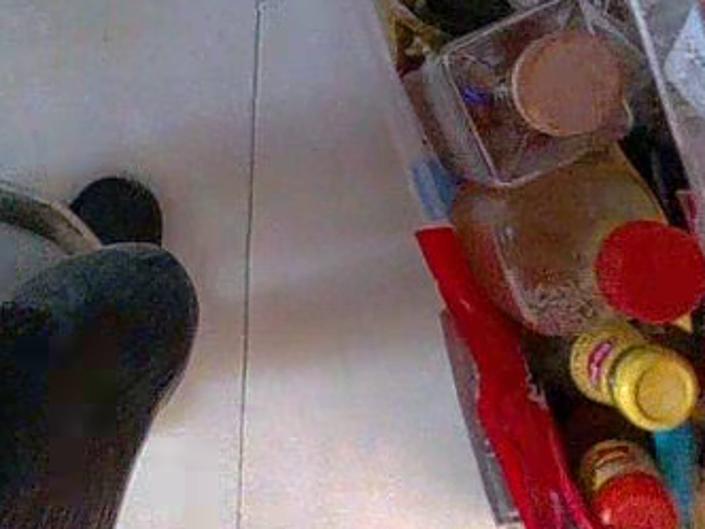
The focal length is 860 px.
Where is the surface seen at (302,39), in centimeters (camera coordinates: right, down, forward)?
(-3.6, -16.4, 61.4)

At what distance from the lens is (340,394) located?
2.212 ft

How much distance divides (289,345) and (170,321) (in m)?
0.567

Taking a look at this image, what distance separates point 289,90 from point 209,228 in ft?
0.391

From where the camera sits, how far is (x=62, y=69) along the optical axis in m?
0.611

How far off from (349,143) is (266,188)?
7.0 cm

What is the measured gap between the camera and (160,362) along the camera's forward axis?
0.327 ft

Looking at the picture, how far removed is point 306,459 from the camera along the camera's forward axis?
68.2 centimetres

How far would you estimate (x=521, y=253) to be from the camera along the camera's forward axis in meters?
0.330

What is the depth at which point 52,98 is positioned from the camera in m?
0.615

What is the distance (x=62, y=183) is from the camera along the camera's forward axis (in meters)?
0.630

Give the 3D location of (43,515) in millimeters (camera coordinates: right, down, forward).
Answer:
(-24, 20, 71)

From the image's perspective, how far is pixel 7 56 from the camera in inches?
23.88

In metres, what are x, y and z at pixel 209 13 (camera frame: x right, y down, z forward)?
(-0.103, -0.180, 0.610)

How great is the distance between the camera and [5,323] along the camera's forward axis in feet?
0.252
